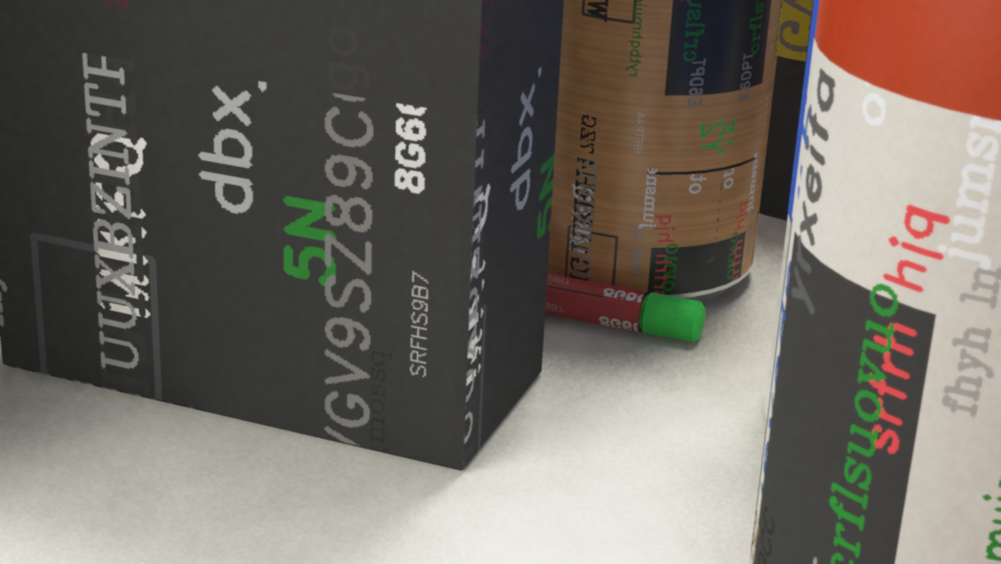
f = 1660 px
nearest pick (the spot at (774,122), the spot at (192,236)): The spot at (192,236).
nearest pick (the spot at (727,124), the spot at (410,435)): The spot at (410,435).
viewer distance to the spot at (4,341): 313 millimeters.
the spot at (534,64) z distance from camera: 283 millimeters.
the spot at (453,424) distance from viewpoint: 284 millimeters.
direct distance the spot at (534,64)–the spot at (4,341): 115 millimeters.
